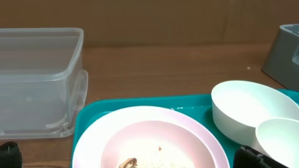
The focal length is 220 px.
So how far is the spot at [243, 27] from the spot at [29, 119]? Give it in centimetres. 60.0 centimeters
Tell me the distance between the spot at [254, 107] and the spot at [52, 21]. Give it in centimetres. 50.1 centimeters
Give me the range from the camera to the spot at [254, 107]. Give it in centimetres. 38.6 centimeters
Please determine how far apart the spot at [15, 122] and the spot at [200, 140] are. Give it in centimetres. 25.2 centimeters
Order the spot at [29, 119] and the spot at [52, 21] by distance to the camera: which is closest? the spot at [29, 119]
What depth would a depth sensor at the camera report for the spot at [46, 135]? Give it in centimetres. 31.1 centimeters
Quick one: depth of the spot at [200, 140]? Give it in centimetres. 26.3 centimeters
